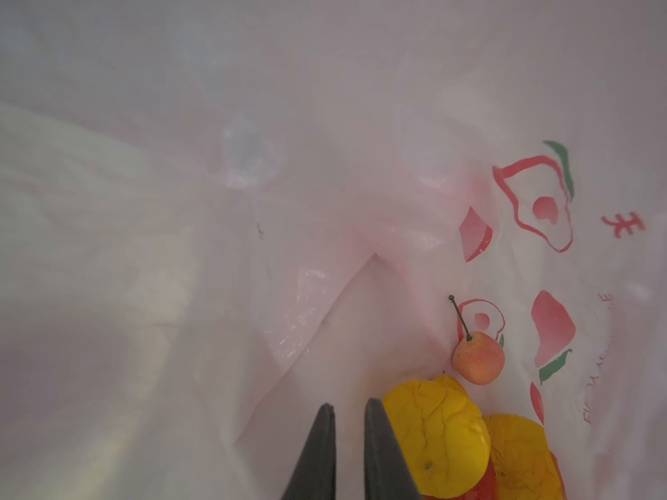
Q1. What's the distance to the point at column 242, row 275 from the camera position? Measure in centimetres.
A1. ~17.5cm.

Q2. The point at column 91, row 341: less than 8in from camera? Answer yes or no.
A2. Yes.

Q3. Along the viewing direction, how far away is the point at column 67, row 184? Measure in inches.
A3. ~5.7in.

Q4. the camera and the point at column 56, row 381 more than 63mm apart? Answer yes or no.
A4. Yes.

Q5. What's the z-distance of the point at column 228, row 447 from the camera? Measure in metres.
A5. ~0.152m.

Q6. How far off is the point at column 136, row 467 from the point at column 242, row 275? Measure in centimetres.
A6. ~10.1cm.

